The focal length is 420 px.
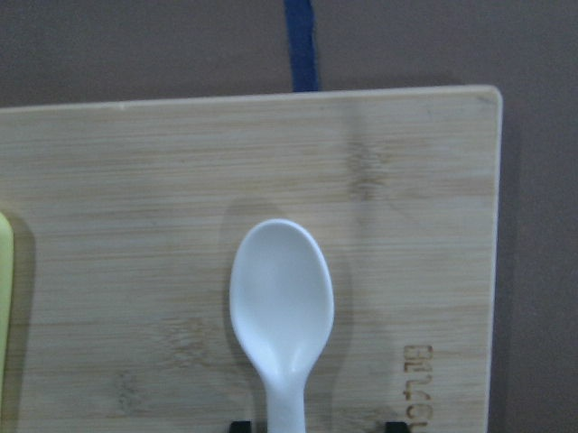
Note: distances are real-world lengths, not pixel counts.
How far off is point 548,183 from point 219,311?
0.411 feet

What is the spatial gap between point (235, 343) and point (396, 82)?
0.106 m

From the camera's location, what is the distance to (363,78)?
0.145m

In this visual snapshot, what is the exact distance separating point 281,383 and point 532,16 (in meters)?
0.148

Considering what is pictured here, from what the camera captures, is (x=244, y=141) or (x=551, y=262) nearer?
(x=244, y=141)

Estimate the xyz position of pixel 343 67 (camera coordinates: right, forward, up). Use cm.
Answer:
(1.9, 14.4, 5.2)

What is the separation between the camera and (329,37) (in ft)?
0.467

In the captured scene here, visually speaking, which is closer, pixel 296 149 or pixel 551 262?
pixel 296 149

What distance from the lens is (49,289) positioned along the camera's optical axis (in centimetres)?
14.3

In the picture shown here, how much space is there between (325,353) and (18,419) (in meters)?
0.115

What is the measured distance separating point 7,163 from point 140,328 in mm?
70

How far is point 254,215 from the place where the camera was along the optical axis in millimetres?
138

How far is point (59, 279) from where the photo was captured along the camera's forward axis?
0.143m

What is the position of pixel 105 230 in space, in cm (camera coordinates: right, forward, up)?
(-6.1, 13.9, -0.4)

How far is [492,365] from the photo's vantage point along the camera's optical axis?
163 mm

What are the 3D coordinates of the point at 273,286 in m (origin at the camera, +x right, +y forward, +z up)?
(-0.005, 0.135, -0.022)

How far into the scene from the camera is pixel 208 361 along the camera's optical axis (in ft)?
0.484

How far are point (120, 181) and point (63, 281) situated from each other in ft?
0.133

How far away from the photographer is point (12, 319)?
14.5 cm

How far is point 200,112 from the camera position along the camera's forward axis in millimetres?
132
